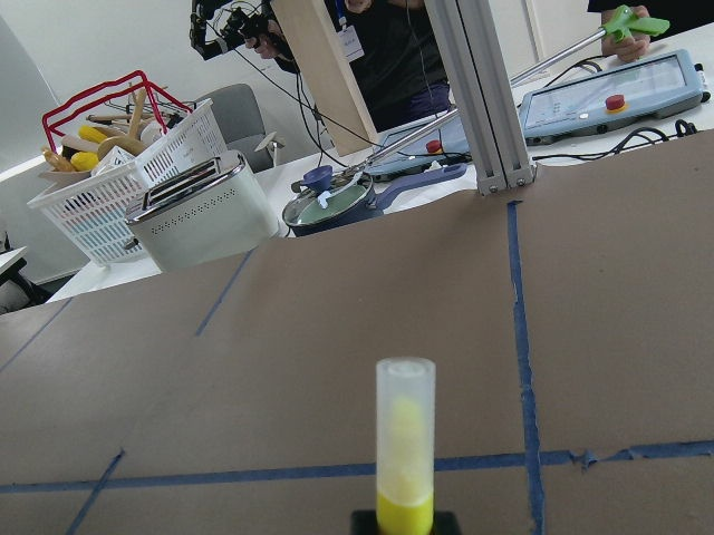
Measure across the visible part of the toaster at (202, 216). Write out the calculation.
Physical size ~ 24.5 cm
Opposite edges: (142, 246), (261, 188)
Apparent size = sqrt((261 - 142)**2 + (246 - 188)**2) = 132 px
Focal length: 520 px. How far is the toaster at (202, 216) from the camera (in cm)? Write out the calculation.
Depth = focal length * physical size / apparent size = 520 * 24.5 / 132 = 96.5 cm
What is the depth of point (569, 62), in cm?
119.0
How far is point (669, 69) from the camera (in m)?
0.91
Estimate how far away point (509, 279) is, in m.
0.50
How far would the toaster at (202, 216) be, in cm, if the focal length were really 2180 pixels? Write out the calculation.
Depth = focal length * physical size / apparent size = 2180 * 24.5 / 132 = 404.6 cm
